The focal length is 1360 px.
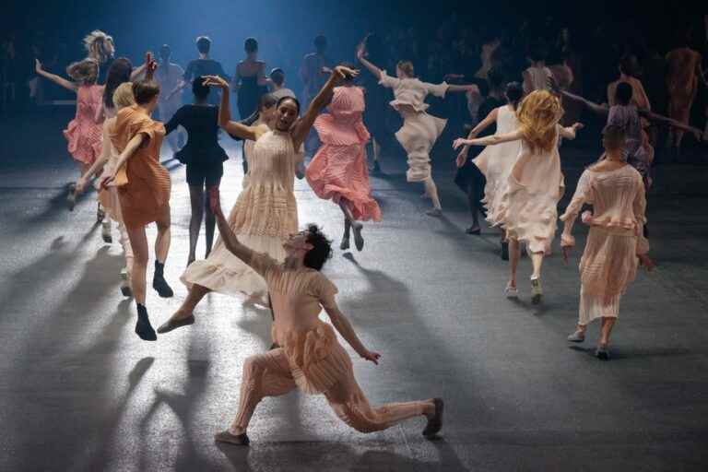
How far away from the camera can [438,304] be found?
35.2 ft

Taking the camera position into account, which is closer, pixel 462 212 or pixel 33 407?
pixel 33 407

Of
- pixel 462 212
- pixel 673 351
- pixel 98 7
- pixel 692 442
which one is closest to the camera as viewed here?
pixel 692 442

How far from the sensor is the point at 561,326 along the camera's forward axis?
9.99 metres

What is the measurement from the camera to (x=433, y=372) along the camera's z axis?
8656 millimetres

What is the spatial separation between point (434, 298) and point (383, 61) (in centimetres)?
787

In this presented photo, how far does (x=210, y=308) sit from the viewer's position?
34.8 ft

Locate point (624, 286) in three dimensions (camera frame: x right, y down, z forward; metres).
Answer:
(1.82, 0.34, 9.18)

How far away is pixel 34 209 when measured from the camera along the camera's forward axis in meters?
15.8

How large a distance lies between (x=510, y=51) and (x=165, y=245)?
15596 millimetres

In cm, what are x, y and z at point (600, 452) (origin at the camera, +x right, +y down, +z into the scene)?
(128, 113, 710)

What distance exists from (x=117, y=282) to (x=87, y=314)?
4.13 feet

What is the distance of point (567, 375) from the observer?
862 cm

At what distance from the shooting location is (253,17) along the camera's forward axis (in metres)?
40.7

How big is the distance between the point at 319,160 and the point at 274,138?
12.6ft

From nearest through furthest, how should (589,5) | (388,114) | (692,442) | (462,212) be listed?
(692,442) → (462,212) → (388,114) → (589,5)

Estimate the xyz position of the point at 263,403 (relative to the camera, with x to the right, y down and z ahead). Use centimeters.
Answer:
(-53, 98, 799)

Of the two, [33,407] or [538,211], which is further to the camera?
[538,211]

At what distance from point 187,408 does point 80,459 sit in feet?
3.34

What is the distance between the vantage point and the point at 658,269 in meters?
12.3

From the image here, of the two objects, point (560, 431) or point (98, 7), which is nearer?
point (560, 431)

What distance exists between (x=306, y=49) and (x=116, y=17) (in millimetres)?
5535

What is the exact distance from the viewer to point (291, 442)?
724 centimetres
